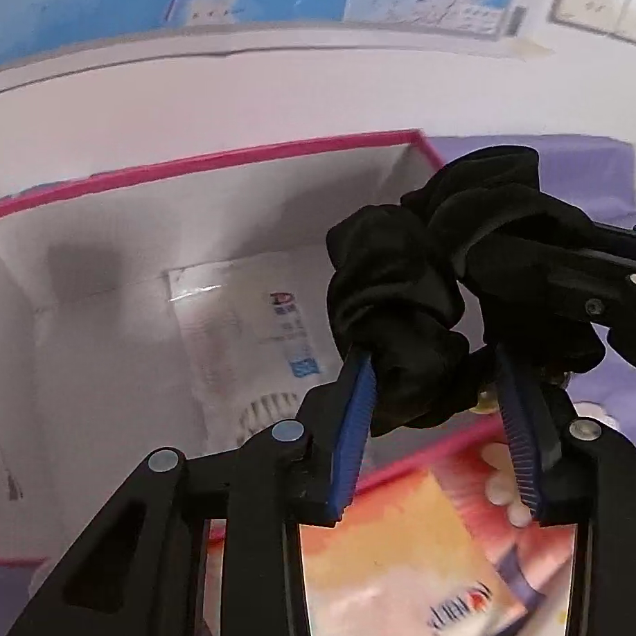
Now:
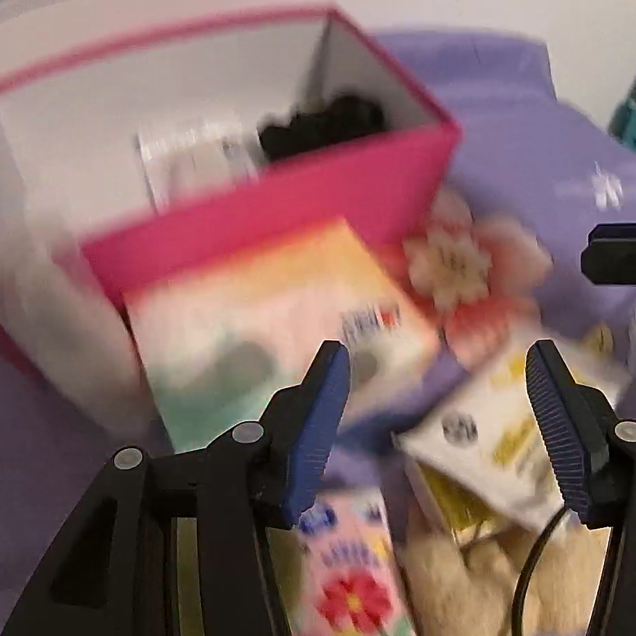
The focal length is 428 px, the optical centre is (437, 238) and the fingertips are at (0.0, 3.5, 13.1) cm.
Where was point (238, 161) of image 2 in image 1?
[293, 321]
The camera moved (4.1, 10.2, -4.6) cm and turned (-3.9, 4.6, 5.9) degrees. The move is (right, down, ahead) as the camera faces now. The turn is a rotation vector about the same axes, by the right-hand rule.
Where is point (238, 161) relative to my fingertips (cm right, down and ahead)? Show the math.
Match in image 1: (293, 321)
Lens distortion: too large to triangulate
Estimated depth ≈ 28.1 cm
Right of the camera ≈ -14.3 cm
Down from the camera ≈ -5.5 cm
Offset = (right, down, depth) − fingertips = (-14.3, -5.5, 28.1) − (0.0, 3.5, 13.1) = (-14.3, -9.0, 15.0) cm
Would the fingertips close on that exact spot? no
